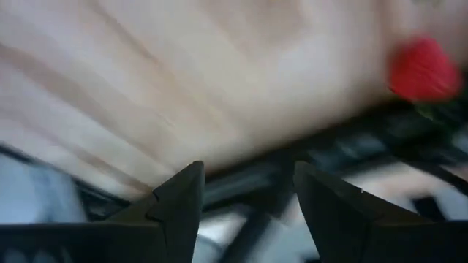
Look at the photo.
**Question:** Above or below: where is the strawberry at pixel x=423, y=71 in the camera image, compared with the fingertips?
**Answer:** above

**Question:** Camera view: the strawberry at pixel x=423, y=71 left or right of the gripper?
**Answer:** right

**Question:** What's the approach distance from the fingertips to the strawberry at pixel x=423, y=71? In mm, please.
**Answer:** about 46mm

